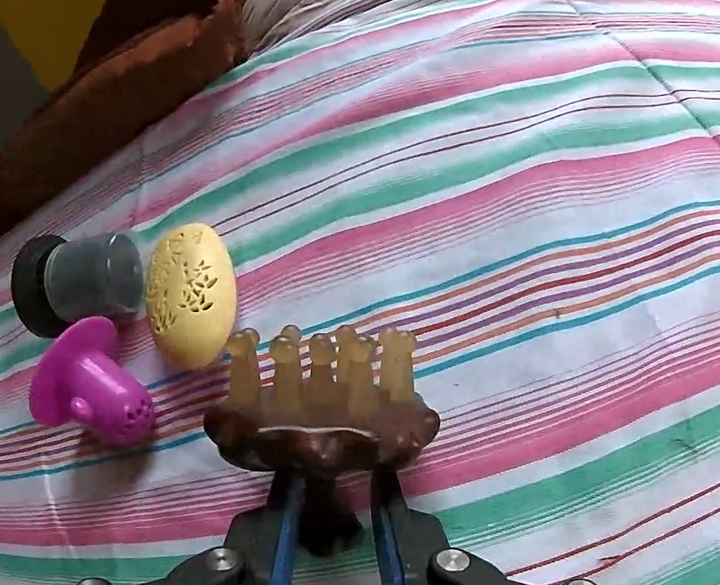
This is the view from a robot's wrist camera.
Query: Distance from the black lid at (37,289) to point (244,573)? Reply in plain English.
Result: The distance is about 20.2cm.
Query: Is it the brown scalp massager at (322,434) or the black lid at (37,289) that's closer to the camera? Reply in plain English.
Result: The brown scalp massager is the nearer one.
Query: Is the yellow carved egg at (192,304) more in the foreground than point (420,76)? Write 1 for yes and 0 for no.
Result: 1
Query: Which has the larger depth value, point (281,442) or the striped bedspread at (547,224)? Reply in plain English.
Result: Looks like the striped bedspread at (547,224).
Query: How far away from the viewer does point (282,532) sit? Reply in plain English.
Result: It's roughly 8.0cm from the lens.
Query: How much is the distance from the striped bedspread at (547,224) to the brown scalp massager at (322,434)? Reply in plain English.
Result: Roughly 13.3cm in a straight line.
